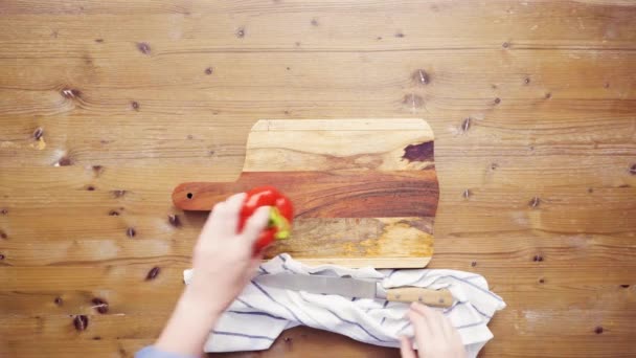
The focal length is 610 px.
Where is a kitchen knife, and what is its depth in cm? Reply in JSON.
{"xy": [355, 288], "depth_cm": 99.8}
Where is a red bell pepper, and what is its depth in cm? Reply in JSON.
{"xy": [275, 215], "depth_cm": 90.3}
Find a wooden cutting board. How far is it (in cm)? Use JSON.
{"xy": [342, 188], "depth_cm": 102.0}
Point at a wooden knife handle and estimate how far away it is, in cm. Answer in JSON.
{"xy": [421, 296], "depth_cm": 99.3}
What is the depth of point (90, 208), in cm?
104.1
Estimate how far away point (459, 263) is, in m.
1.047
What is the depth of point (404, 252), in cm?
101.7
